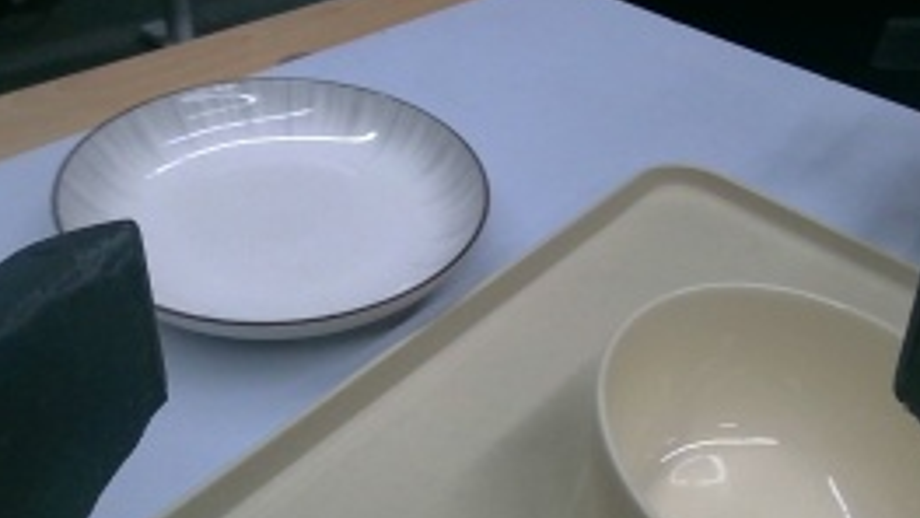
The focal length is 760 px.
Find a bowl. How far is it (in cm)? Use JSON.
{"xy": [302, 190], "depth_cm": 37.1}
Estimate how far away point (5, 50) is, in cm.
183.9
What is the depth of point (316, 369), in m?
0.29
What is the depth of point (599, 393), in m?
0.21
